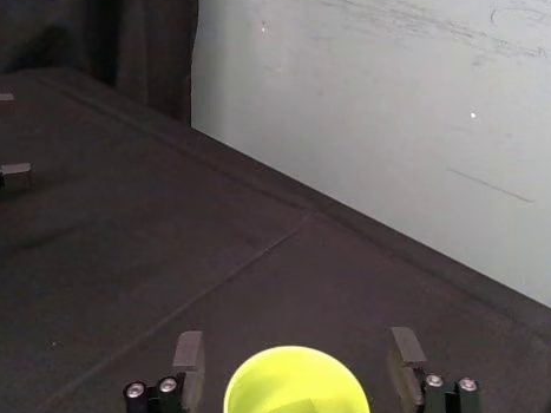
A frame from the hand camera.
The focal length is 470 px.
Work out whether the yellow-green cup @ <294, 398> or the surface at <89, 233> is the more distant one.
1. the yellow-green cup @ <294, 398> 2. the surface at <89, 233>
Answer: 2
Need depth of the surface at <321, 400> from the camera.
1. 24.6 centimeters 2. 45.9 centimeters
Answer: 1
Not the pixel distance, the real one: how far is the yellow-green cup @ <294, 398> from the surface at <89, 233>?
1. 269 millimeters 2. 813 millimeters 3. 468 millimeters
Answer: 1
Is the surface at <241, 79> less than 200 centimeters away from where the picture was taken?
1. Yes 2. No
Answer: 1
